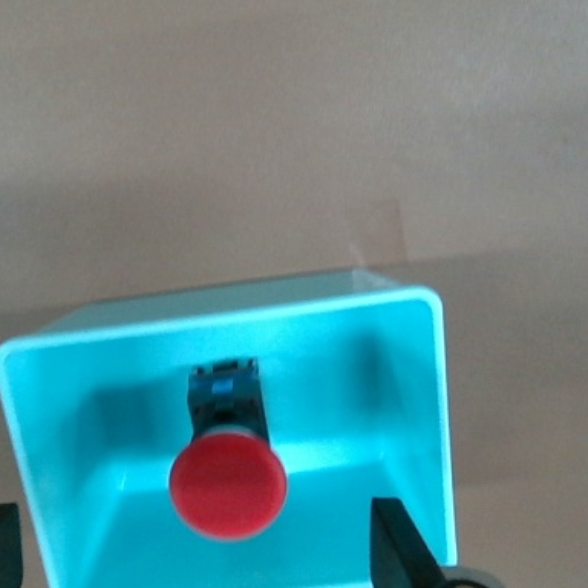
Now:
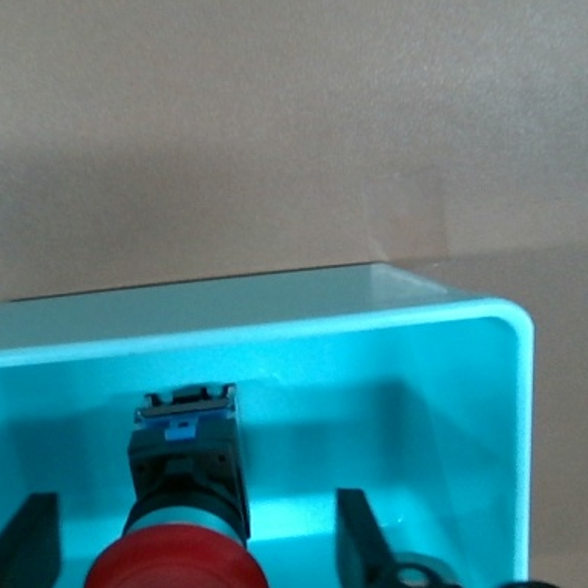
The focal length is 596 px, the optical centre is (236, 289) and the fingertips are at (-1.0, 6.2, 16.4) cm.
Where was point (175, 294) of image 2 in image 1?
[214, 293]
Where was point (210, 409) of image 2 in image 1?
[241, 373]
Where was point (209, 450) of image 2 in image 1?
[242, 398]
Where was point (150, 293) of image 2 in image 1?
[196, 293]
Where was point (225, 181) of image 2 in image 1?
[245, 209]
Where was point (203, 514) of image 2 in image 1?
[243, 428]
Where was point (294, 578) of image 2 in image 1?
[304, 497]
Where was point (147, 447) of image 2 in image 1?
[200, 397]
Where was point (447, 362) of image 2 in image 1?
[392, 332]
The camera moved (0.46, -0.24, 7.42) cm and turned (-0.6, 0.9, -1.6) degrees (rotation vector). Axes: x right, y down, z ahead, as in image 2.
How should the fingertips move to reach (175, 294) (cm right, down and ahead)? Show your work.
Same point in image 1: (214, 293)
Lens distortion: small
Without the rotation = (214, 293) rotated by (0.6, -0.9, 1.6) degrees = (205, 286)
Parallax in x = 205 - 175 = 30 px
Pixels from centre = 205 - 236 = -31 px
Depth = (focal length * move right - pixels from centre * move ahead) / parallax = (596 * 0.46 - (-31) * 7.42) / 30 = (274.16 - (-230.02)) / 30 = 504.18 / 30 = 16.8 cm
Right of the camera = (x - centre x) * depth / focal length = (175 - 236) * 16.8 / 596 = -1.7 cm
Down from the camera = (y - centre y) * depth / focal length = (294 - 289) * 16.8 / 596 = 0.1 cm
From the fingertips = (right, down, depth) - fingertips = (-1.7, 0.1, 16.8) - (-1.0, 6.2, 16.4) = (-0.7, -6.1, 0.4) cm
Would the fingertips close on that exact spot? no
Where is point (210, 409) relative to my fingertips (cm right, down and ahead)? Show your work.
Same point in image 1: (241, 373)
Lens distortion: small
Without the rotation = (241, 373) rotated by (0.6, -0.9, 1.6) degrees = (229, 367)
Parallax in y = 367 - 409 = -42 px
Pixels from centre = 367 - 289 = 78 px
Depth = (focal length * move down - pixels from centre * move ahead) / parallax = (596 * (-0.24) - 78 * 7.42) / (-42) = (-143.04 - 578.76) / (-42) = -721.8 / (-42) = 17.2 cm
Right of the camera = (x - centre x) * depth / focal length = (210 - 236) * 17.2 / 596 = -0.8 cm
Down from the camera = (y - centre y) * depth / focal length = (409 - 289) * 17.2 / 596 = 3.5 cm
From the fingertips = (right, down, depth) - fingertips = (-0.8, 3.5, 17.2) - (-1.0, 6.2, 16.4) = (0.2, -2.7, 0.8) cm
Would the fingertips close on that exact spot? no
